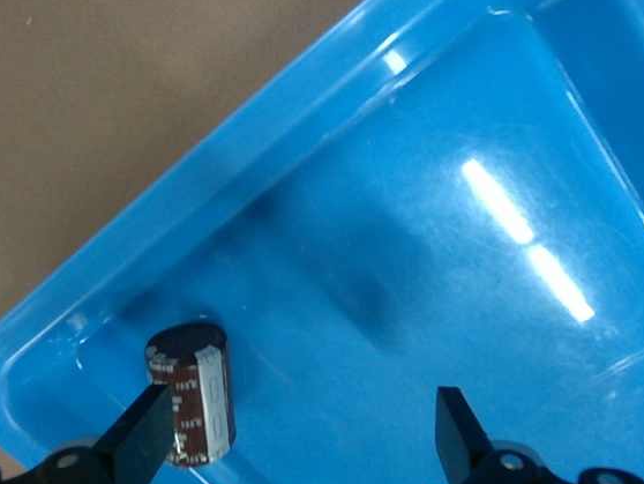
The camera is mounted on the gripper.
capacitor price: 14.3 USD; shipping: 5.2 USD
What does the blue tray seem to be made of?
It seems to be made of smooth, shiny plastic.
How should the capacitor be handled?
Grip it gently around its sides and avoid touching its terminals, since it may hold a charge.
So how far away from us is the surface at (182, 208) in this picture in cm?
13.4 cm.
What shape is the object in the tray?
A short cylinder
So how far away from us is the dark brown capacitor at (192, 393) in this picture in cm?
15.7 cm.
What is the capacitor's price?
14.3 USD
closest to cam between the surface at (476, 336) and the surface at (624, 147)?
The surface at (624, 147).
